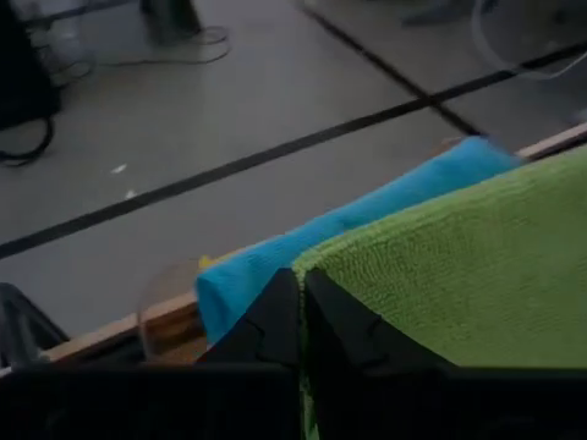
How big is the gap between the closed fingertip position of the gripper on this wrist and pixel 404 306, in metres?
0.038

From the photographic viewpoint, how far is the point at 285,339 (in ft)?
0.217

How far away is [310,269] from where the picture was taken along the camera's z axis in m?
0.108

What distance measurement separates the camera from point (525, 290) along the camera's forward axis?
0.147m

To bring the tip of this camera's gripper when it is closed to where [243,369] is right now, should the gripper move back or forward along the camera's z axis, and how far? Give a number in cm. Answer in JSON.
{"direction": "back", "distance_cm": 7.5}

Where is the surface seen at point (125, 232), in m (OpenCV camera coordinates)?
(-0.681, 0.052, 1.558)

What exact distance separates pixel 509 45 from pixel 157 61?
2.074m

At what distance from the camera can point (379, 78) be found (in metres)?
2.205

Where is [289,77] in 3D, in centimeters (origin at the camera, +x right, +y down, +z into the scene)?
(-2.8, -80.0, 223.2)

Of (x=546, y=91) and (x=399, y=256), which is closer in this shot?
(x=399, y=256)

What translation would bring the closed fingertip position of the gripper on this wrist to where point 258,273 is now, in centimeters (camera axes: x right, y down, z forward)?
(-2.0, 0.5, 7.8)

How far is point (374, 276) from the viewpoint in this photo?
0.124m

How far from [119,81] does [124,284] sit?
1.412 metres

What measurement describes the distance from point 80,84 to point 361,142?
5.481 feet

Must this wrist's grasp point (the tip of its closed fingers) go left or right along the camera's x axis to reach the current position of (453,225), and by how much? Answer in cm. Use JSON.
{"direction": "right", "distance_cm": 5.0}

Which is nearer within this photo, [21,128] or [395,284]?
[395,284]

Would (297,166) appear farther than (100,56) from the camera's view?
No

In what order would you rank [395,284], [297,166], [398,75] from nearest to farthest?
1. [395,284]
2. [297,166]
3. [398,75]

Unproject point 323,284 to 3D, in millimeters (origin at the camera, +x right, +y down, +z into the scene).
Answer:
(7, 15, 94)

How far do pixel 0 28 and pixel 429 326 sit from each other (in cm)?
227.1

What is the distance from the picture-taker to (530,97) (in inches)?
80.88

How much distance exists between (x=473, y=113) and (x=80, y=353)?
208.1cm

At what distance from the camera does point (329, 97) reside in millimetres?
2101

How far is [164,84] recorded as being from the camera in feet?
7.305

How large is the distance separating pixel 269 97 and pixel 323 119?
34.6cm

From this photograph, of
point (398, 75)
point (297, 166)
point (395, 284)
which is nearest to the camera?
point (395, 284)

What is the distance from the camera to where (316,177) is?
5.632ft
